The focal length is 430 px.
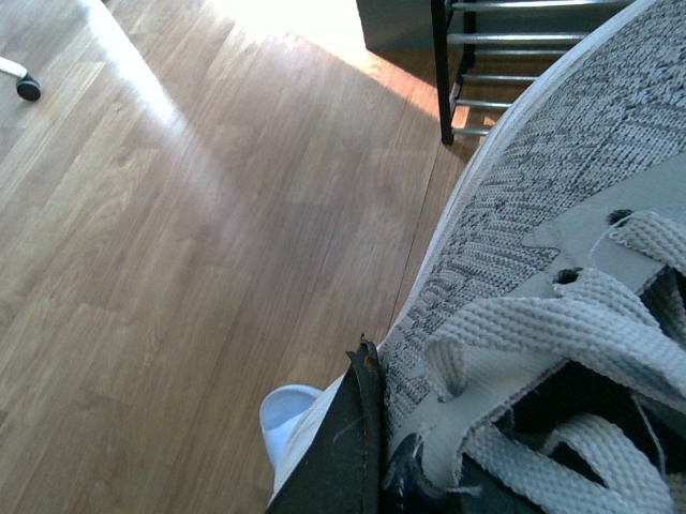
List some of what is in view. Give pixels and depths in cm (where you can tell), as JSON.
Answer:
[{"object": "pale blue slide", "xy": [286, 412]}, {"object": "small black caster", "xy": [28, 90], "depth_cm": 107.2}]

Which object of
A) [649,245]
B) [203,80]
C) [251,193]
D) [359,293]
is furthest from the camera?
[203,80]

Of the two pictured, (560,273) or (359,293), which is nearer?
(560,273)

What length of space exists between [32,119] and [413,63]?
935 mm

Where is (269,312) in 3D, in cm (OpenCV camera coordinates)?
(-10.6, 7.1, 62.4)

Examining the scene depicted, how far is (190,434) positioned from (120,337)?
21.2cm

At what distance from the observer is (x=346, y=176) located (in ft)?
2.319

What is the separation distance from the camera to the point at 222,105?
0.885 meters

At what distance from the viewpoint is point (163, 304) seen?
684 mm

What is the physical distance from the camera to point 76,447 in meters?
0.607

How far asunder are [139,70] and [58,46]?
15.09 inches

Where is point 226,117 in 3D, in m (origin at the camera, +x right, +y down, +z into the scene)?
(-0.234, -0.294, 0.863)

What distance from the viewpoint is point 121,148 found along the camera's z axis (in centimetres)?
90.3

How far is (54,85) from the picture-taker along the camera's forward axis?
43.60 inches

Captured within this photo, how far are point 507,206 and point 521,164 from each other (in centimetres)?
1.3

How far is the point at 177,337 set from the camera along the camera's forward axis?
64.8 cm

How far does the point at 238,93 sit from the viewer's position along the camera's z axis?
893 mm

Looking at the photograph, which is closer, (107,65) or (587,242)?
(587,242)
